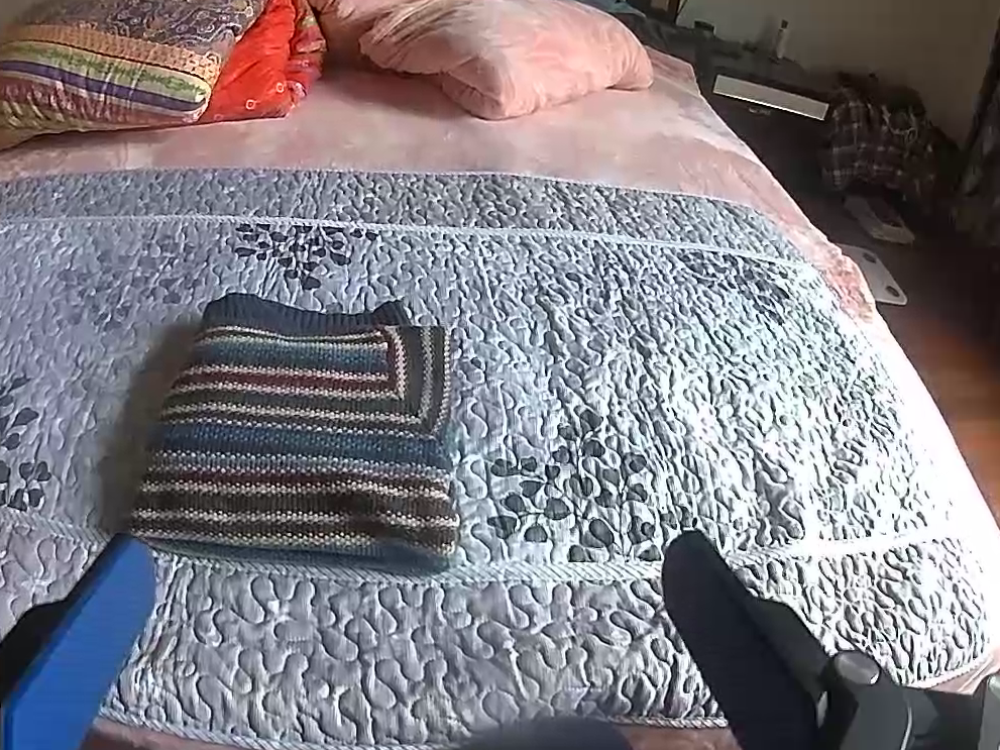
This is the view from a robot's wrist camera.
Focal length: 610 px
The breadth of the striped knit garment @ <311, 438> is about 24.1 centimetres.
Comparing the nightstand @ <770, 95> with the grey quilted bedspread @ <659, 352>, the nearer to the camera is the grey quilted bedspread.
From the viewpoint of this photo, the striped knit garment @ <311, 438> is 47.0 centimetres away.
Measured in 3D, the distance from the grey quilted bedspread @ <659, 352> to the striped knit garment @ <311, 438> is 38.9 centimetres.
